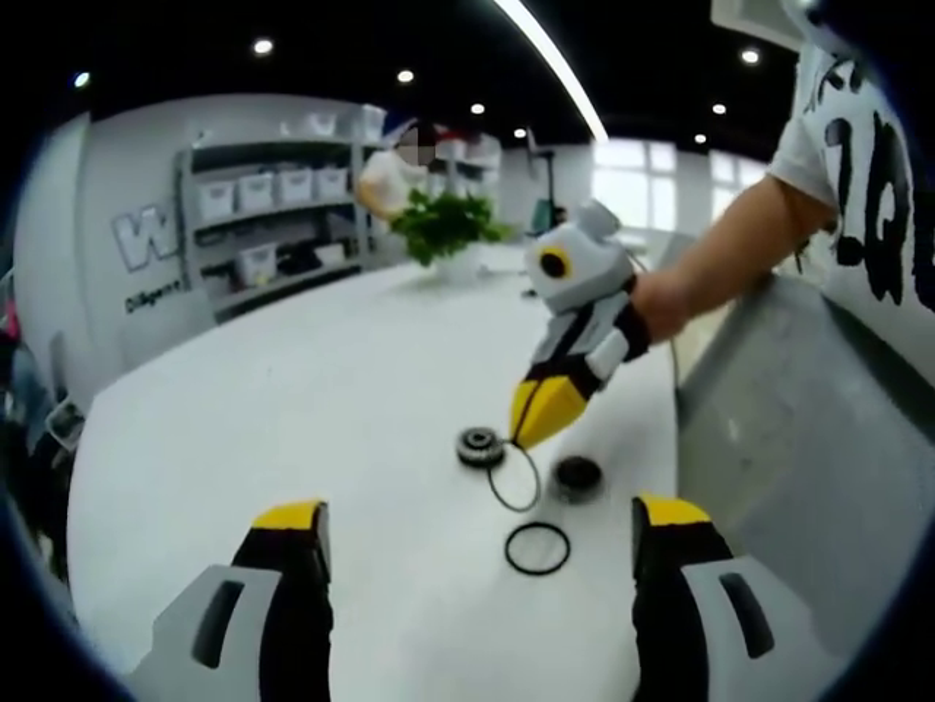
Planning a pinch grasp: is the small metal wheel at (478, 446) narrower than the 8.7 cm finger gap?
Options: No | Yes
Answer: Yes
